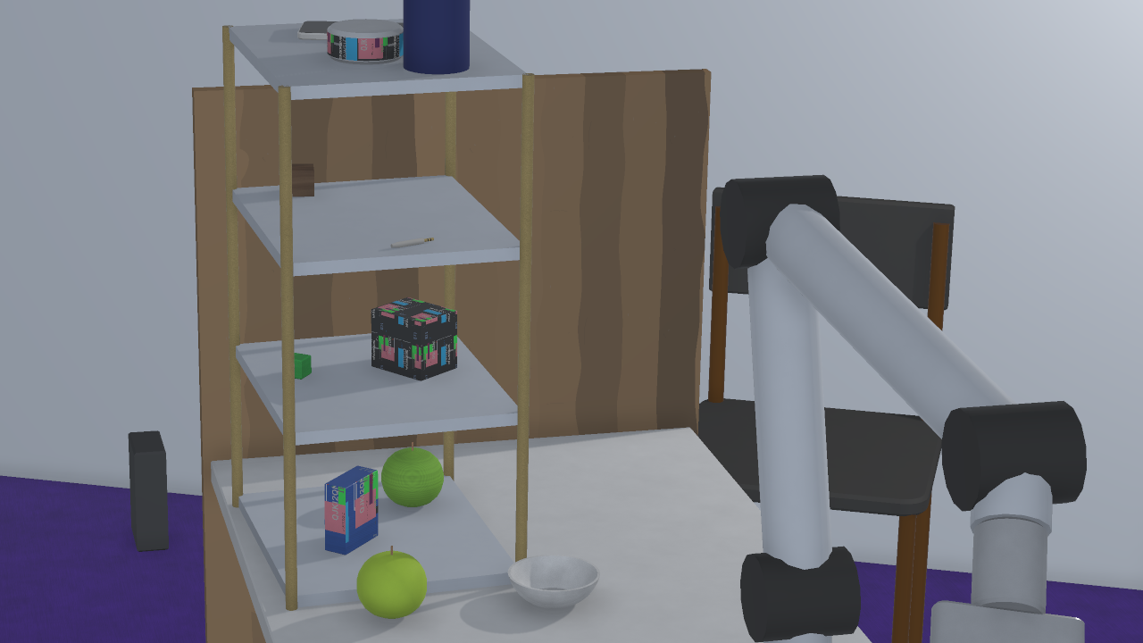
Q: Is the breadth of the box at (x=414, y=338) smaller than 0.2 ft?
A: no
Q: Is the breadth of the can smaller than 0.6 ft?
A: yes
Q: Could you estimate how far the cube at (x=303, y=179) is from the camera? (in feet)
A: 10.2 ft from the camera.
